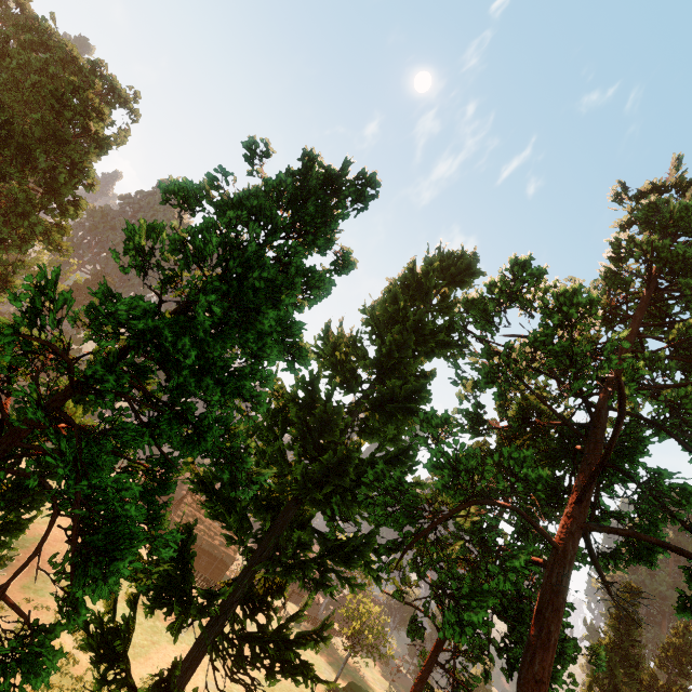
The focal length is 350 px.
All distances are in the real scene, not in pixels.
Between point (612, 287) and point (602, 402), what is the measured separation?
277 inches

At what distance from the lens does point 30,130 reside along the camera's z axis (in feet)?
69.8

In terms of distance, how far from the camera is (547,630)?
421 inches

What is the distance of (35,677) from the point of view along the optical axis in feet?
19.1

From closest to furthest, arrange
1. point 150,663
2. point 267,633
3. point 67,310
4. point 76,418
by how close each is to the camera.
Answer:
point 67,310 < point 76,418 < point 267,633 < point 150,663

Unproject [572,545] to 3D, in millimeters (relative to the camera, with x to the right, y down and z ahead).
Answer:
(7810, 6878, 11930)

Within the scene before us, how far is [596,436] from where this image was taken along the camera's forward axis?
14289mm

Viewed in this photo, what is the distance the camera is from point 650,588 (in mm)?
73125

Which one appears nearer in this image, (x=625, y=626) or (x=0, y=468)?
(x=0, y=468)

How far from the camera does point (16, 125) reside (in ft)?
70.6

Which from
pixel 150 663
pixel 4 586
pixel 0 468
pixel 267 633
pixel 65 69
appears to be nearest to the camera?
pixel 4 586

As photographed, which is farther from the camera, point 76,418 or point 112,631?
point 112,631

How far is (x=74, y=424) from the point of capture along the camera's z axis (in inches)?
286

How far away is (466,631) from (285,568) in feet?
20.3

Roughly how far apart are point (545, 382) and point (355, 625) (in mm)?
40771

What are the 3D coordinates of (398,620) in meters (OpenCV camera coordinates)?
(11.42, 59.71, 75.38)

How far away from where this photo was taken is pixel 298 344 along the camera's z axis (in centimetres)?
959

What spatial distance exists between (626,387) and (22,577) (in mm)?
42908

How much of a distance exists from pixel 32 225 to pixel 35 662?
27424 mm

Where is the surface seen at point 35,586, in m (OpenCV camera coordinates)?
(-24.96, 19.32, 27.78)

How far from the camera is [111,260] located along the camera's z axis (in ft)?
256

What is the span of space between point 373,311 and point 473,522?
12287mm

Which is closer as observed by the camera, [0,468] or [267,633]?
[0,468]
